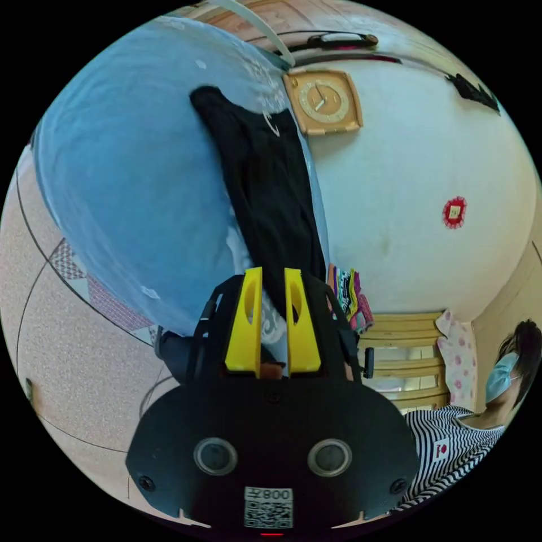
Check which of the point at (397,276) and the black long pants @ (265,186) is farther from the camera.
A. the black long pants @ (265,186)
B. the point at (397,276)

B. the point at (397,276)

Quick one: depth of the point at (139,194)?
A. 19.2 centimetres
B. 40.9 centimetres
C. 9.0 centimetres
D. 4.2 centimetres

C. 9.0 centimetres

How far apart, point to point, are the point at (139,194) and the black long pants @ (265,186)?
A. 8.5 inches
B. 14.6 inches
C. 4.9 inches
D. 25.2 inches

A. 8.5 inches

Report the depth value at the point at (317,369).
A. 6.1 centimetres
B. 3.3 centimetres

A. 6.1 centimetres

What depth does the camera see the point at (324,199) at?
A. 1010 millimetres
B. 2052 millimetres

A. 1010 millimetres

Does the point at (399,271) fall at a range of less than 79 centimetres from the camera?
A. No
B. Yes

A. No

